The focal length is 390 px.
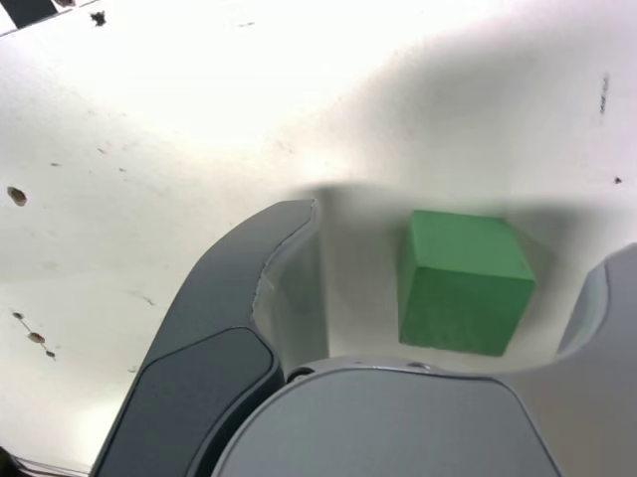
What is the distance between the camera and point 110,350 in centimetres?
25.3

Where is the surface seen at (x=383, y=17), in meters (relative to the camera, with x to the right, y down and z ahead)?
(0.022, -0.072, 0.124)

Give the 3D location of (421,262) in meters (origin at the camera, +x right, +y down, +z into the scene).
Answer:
(0.035, 0.008, 0.127)

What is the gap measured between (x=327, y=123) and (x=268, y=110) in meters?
0.023

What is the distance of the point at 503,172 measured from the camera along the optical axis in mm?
147

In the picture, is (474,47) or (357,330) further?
(357,330)

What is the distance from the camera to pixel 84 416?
31.1cm

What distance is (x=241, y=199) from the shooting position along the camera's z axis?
172mm

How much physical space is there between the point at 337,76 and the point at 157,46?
0.067 m

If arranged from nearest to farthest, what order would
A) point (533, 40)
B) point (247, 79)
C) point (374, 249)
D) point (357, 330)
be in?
point (533, 40), point (247, 79), point (374, 249), point (357, 330)

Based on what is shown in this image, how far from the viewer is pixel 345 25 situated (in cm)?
12.7

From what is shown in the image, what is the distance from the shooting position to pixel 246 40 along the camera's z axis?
13.5 cm

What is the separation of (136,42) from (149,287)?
126 millimetres

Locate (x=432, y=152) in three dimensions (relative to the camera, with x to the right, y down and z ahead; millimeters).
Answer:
(44, -33, 147)

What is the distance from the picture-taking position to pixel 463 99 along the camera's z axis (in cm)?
13.5

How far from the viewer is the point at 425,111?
139 millimetres

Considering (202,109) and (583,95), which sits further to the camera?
(202,109)

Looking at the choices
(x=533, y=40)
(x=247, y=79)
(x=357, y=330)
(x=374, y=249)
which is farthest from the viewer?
(x=357, y=330)

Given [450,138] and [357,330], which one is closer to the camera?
[450,138]

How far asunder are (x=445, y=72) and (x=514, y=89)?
0.079ft

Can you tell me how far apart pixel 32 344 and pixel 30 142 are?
16.2 centimetres

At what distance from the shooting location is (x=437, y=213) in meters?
0.158

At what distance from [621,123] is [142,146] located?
181 mm
